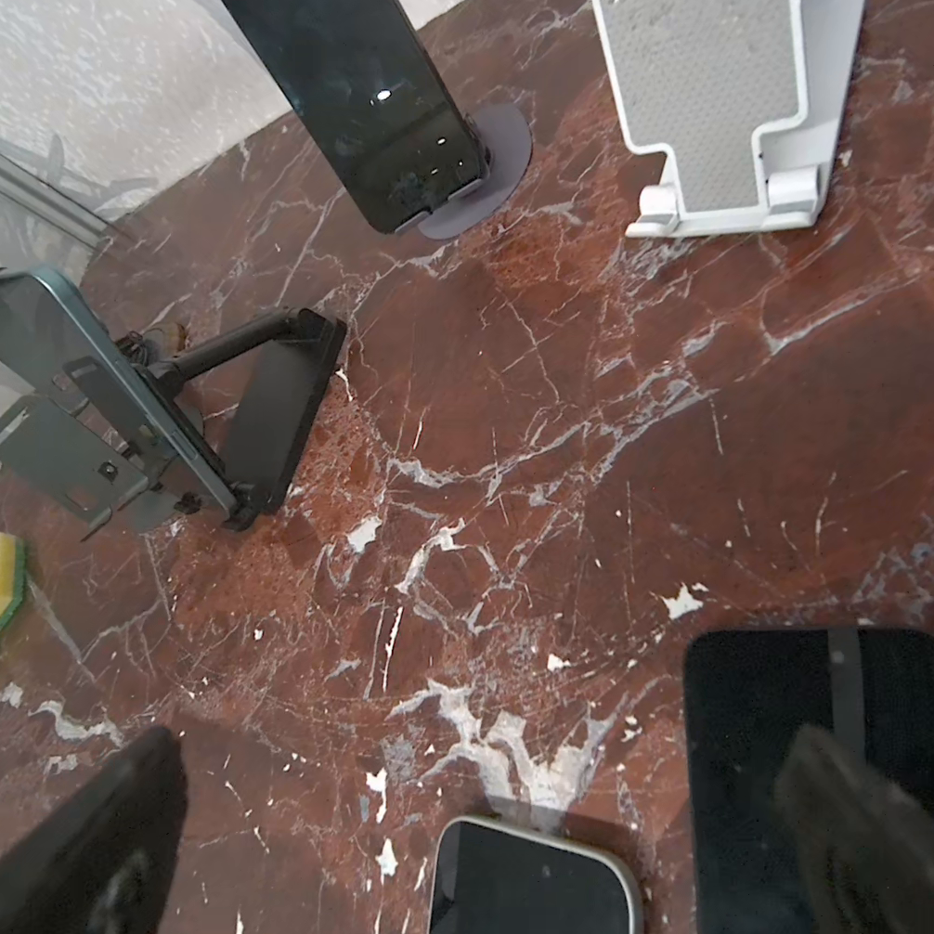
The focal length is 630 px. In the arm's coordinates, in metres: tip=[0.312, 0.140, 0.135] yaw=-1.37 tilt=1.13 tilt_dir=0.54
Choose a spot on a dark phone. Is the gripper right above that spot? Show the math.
Dark phone: pixel (765, 706)
Where the gripper would land: (713, 781)
Offset right in the image ≈ 0.019 m
Offset up in the image ≈ 0.017 m
Image right, in the arm's axes = (cos(yaw), sin(yaw)) = (cos(-1.37), sin(-1.37)) = (0.199, -0.980)
Image up, in the arm's axes = (-sin(yaw), cos(yaw)) = (0.980, 0.199)
Move = offset right * image right + offset up * image up = 0.019 * (0.199, -0.980) + 0.017 * (0.980, 0.199) = (0.020, -0.015) m
New position = tip + move = (0.312, 0.140) + (0.020, -0.015) = (0.332, 0.125) m
Distance to move = sqrt(0.020^2 + (-0.015)^2) = 0.025 m
Lined up (within 0.02 m)? 0.025 >= 0.02, so no
